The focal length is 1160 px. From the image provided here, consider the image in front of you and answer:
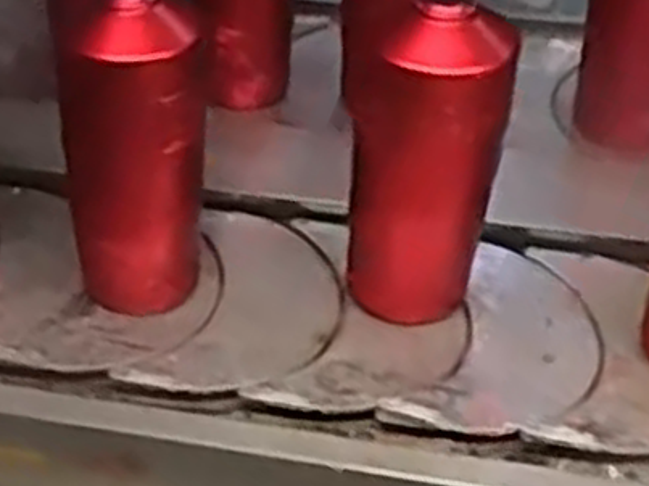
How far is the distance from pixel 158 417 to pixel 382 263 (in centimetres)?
16.5

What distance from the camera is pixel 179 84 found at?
637 millimetres

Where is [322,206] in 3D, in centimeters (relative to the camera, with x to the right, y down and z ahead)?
(-0.2, -2.5, 83.3)

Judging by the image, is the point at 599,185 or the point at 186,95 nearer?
the point at 186,95

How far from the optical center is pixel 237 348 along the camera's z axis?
0.713 metres

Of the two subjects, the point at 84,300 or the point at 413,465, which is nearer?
the point at 413,465

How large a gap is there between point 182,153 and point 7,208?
0.200 metres

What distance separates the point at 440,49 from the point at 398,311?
0.547 feet

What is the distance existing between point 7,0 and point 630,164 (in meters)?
0.610

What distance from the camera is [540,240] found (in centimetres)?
79.1

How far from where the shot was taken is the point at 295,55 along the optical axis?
38.01 inches

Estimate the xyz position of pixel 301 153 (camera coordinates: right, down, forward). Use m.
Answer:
(-0.018, -0.067, 0.884)

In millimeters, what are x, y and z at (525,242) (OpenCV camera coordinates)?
(132, 0, 792)

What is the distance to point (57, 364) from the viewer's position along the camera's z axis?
671 millimetres

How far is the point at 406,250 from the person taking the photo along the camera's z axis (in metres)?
0.675

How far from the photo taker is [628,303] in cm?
75.2

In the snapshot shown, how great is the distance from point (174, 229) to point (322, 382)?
13.1 cm

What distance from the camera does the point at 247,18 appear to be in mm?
890

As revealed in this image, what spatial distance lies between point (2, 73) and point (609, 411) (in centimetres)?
68.7

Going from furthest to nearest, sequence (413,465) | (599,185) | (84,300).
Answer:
(599,185) → (84,300) → (413,465)

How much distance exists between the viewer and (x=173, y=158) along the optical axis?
0.667 meters

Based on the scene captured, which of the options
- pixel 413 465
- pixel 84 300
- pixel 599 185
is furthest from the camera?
pixel 599 185

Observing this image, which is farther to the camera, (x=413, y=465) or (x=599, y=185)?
(x=599, y=185)
